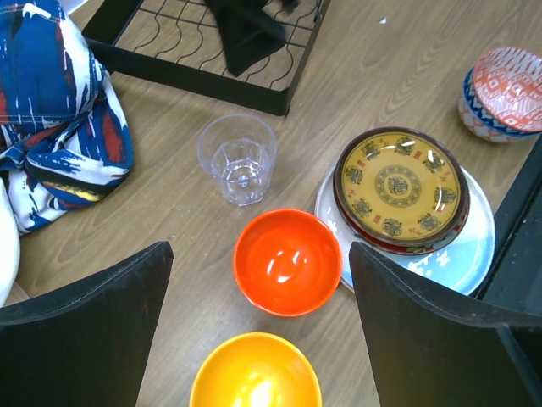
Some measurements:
Toward the small orange bowl at column 286, row 253 in the image: is the yellow bowl at column 257, row 369 moved up or down? Return JSON.

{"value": "up"}

In relation to the yellow plate at column 400, row 186, is the yellow bowl at column 257, row 369 right or left in the image? Return JSON.

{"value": "left"}

When the small orange bowl at column 286, row 253 is moved to the yellow plate at column 400, row 186, does it go right or left in the photo? Return JSON.

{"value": "right"}

Which way in the image, up or down, should the robot move the yellow plate at column 400, row 186 to put it at the yellow bowl at column 257, row 369? Return JSON.

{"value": "down"}

Looking at this image, if the gripper moves 6 cm forward, will the fingertips travel beyond the small orange bowl at column 286, row 253? Return JSON.

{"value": false}

